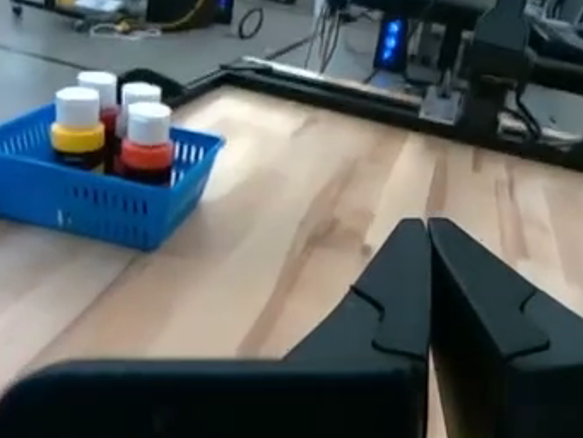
What's the real length of the yellow-capped bottle at column 76, row 129, longest dimension?
Answer: roughly 5.4cm
